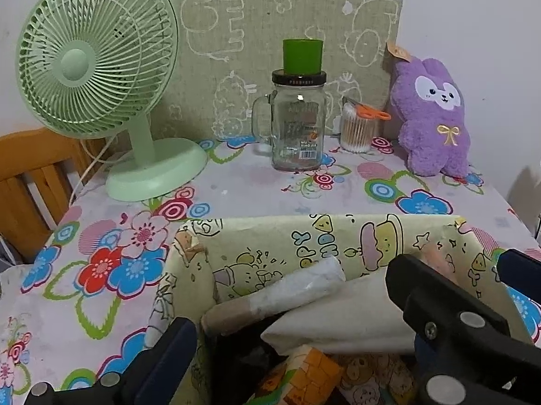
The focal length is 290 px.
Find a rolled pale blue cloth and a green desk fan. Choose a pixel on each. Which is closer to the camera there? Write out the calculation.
Rolled pale blue cloth: at (296, 288), depth ~ 17.2 cm
Green desk fan: at (101, 71), depth ~ 19.6 cm
Compare the depths: 17.2 < 19.6
Closer to the camera: rolled pale blue cloth
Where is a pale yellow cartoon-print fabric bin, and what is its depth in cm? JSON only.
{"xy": [282, 237], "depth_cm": 17.6}
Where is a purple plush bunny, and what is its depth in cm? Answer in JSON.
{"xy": [435, 117], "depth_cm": 38.4}
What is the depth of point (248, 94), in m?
0.45
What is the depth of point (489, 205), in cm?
37.7
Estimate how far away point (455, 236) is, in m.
0.18
